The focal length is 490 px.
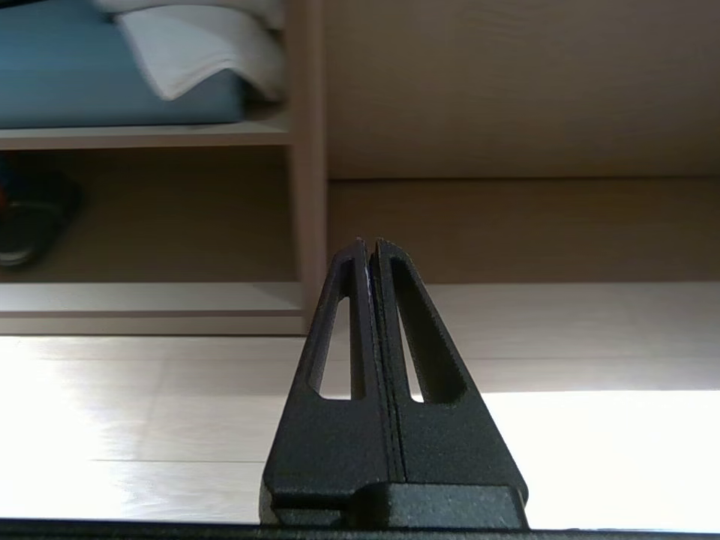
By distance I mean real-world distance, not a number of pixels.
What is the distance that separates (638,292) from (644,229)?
0.711 ft

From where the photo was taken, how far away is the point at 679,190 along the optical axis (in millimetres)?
1281

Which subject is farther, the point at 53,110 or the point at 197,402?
the point at 197,402

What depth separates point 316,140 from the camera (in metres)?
0.67

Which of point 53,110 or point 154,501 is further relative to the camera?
point 154,501

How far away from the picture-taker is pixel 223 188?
3.744ft

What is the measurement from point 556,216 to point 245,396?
0.83 meters

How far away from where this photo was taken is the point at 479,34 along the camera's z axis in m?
1.06

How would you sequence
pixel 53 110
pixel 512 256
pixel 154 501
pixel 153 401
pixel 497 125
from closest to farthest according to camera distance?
pixel 53 110 → pixel 154 501 → pixel 153 401 → pixel 512 256 → pixel 497 125

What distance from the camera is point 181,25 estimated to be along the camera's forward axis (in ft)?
2.02

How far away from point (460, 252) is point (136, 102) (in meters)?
0.73

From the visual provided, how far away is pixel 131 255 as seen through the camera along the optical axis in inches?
38.47

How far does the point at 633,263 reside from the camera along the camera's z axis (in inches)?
43.03

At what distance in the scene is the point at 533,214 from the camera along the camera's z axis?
1205 mm

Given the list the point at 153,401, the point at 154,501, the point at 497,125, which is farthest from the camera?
the point at 497,125

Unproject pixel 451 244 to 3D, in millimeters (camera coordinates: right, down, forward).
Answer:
(207, -57, 1123)

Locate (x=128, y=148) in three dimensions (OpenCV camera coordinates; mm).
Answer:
(-601, -316, 1233)

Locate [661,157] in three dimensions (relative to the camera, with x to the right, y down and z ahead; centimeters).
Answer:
(75.7, -28.5, 128.2)

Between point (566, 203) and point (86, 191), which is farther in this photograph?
point (566, 203)

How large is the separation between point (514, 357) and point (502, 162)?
573mm

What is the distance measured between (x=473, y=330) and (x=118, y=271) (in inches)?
27.88

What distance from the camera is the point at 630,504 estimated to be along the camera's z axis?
0.74 meters

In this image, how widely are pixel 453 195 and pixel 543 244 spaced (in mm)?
251
